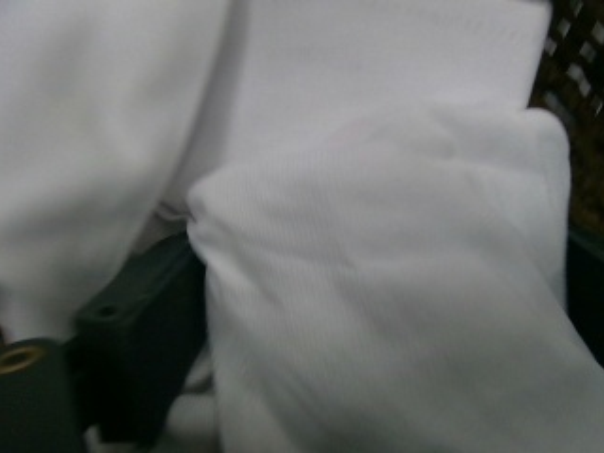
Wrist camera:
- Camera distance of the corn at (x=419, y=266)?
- I'd need a view that shows the corn, and this one doesn't.
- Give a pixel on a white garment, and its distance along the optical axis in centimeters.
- (x=389, y=284), 6.7 centimeters
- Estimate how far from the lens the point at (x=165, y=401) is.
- 7.5 centimeters.
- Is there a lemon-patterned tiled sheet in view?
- No.
